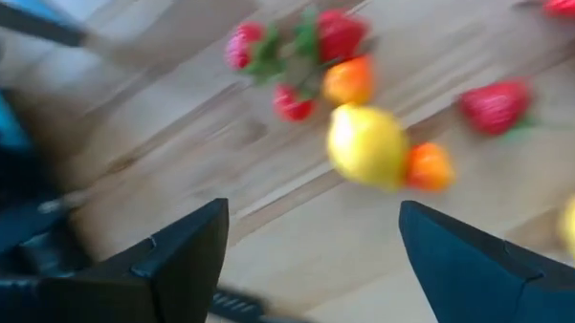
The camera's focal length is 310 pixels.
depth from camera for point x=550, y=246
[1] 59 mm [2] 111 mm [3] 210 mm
3
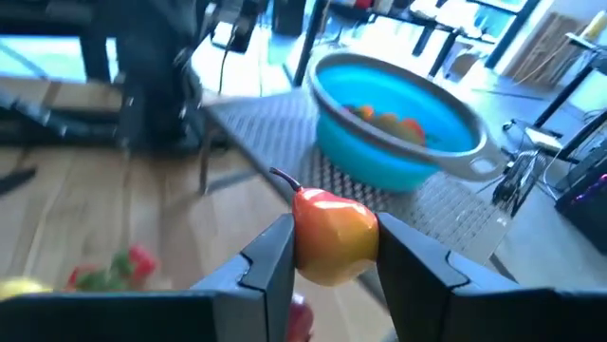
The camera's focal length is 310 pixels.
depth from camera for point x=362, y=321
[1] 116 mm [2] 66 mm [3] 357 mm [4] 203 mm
3
